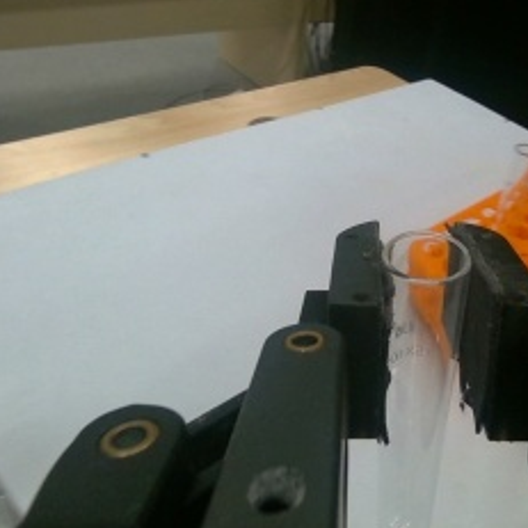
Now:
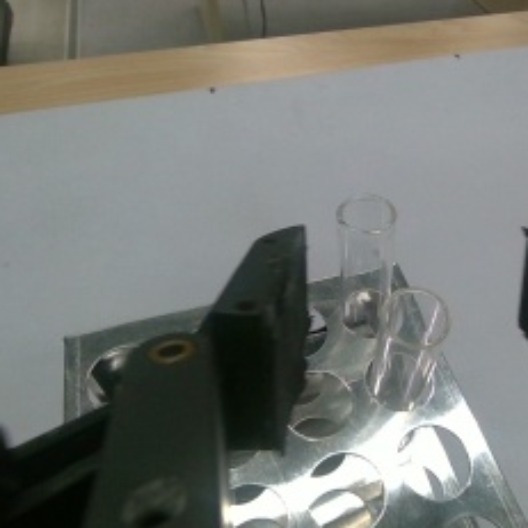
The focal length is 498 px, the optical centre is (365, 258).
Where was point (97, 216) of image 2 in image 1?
out of view
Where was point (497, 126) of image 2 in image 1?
[183, 222]
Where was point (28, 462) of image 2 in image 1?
on the gripper
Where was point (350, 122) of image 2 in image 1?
[20, 247]
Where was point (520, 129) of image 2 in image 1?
[206, 220]
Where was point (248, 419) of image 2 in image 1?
on the gripper
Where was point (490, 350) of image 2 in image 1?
hidden
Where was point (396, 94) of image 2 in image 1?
[77, 207]
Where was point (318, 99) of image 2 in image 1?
out of view
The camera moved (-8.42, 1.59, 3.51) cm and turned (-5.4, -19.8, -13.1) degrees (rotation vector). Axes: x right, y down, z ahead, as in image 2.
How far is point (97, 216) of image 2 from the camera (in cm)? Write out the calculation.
In image 1: out of view, so can't triangulate
Depth ≈ 26.6 cm
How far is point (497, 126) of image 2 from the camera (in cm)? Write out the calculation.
In image 1: (183, 222)
Lens distortion: small
With the camera's turn undone = (183, 222) rotated by (5.4, 19.8, 13.1) degrees = (377, 158)
Shift in x = 377 - 497 = -120 px
Pixels from centre = 377 - 365 = 12 px
Depth = (focal length · move right - pixels from centre · move ahead) / shift = (498 · (-8.42) - 12 · 3.51) / (-120) = (-4193.16 - 42.12) / (-120) = -4235.28 / (-120) = 35.3 cm
